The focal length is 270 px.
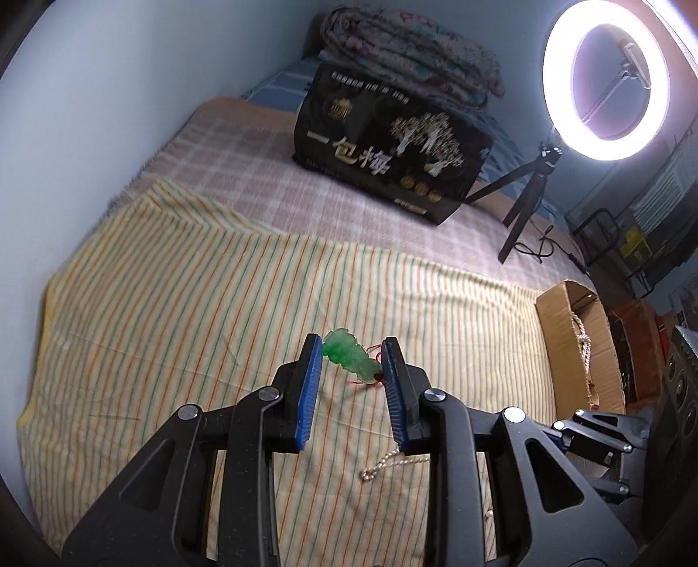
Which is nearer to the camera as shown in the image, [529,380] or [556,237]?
[529,380]

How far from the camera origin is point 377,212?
336 mm

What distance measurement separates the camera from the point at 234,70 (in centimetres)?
38.2

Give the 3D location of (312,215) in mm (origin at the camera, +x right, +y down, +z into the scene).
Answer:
(-42, -68, 296)

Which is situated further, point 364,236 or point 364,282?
point 364,236

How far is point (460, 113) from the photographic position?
901mm

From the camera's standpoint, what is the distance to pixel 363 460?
0.179 metres

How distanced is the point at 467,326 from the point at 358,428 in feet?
0.558

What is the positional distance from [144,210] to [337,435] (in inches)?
11.13

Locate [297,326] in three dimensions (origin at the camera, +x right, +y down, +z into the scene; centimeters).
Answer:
(-4.4, 4.3, 22.3)

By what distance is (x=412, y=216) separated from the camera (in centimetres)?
35.8

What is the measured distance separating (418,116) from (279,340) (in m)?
0.285

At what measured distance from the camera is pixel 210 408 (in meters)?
0.163

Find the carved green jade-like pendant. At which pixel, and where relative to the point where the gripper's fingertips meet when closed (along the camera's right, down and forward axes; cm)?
(350, 356), offset (0.0, 0.1, -1.6)

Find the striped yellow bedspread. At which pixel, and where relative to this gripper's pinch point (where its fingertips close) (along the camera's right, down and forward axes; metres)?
(174, 305), offset (-0.147, -0.009, 0.060)

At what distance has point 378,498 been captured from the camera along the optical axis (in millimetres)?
163

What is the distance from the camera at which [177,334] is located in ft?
0.593

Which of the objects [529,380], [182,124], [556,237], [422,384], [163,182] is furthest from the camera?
[556,237]

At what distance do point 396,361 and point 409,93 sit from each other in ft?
0.974
